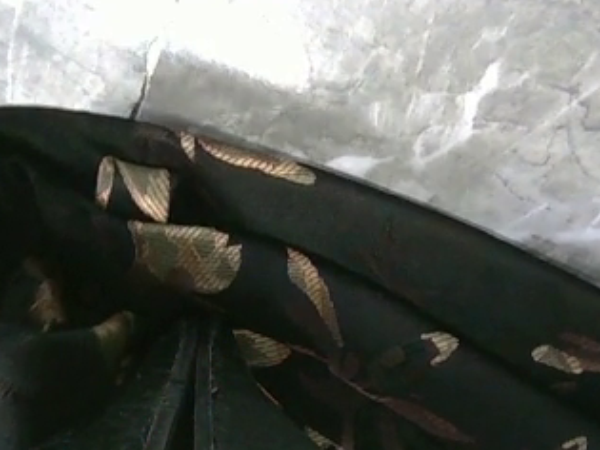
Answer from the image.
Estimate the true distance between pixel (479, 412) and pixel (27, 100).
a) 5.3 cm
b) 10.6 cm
b
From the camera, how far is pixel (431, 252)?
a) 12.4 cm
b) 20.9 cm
a
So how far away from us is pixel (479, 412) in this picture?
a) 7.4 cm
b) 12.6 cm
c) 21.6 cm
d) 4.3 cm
b
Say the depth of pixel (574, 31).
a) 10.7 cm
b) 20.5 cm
a
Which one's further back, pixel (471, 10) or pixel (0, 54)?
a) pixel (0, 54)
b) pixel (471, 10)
a
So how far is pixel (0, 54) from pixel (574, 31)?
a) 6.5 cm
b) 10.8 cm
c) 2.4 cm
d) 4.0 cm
b
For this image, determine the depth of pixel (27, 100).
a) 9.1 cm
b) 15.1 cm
b
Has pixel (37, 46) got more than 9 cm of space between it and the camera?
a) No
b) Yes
b
